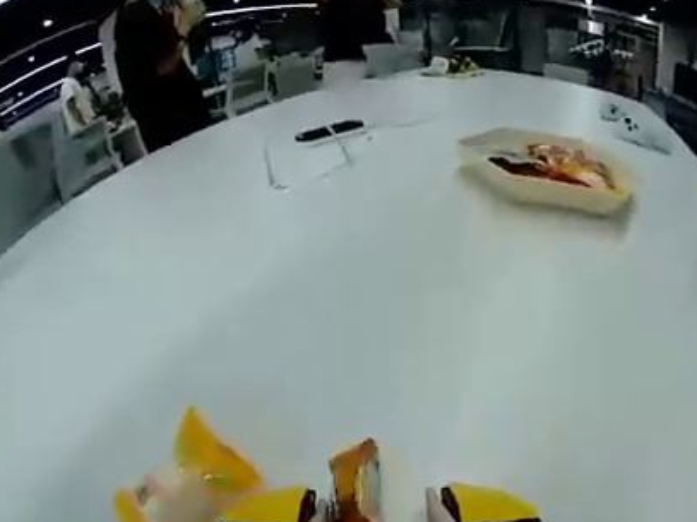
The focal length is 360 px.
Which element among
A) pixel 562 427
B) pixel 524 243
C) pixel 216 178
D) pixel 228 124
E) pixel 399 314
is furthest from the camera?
pixel 228 124

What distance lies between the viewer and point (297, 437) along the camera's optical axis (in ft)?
0.497

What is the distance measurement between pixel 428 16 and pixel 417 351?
18.637 ft

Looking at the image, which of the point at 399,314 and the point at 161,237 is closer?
the point at 399,314

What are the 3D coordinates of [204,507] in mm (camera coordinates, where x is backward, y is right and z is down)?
(-116, -62, 98)

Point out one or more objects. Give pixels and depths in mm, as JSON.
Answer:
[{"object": "orange snack packet", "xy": [355, 488], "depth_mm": 114}]

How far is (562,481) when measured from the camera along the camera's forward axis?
0.112 m

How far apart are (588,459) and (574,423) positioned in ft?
0.066

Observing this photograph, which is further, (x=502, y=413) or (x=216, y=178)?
(x=216, y=178)

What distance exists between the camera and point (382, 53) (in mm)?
1499

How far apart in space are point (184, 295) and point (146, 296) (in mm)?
40

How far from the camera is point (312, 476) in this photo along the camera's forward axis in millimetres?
134

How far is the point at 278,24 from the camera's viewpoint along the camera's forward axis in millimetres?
4389

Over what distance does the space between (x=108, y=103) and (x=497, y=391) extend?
10.654 ft

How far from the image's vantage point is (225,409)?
16.8 centimetres

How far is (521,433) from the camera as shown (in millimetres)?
136

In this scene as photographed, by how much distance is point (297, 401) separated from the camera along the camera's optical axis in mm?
169

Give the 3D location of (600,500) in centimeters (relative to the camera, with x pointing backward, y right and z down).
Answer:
(-9.9, 10.6, 9.6)
